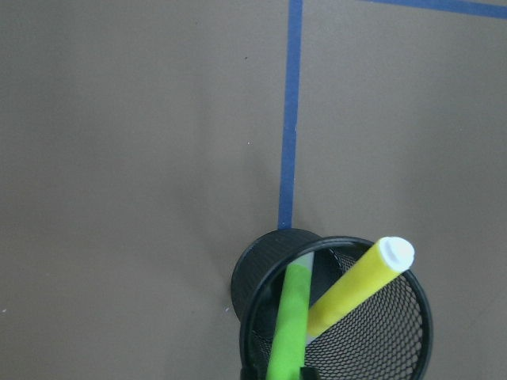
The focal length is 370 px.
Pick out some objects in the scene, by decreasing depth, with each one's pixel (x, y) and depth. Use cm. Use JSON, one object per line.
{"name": "black mesh cup", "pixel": [388, 336], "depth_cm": 19.8}
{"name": "yellow marker", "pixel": [388, 257], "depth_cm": 14.8}

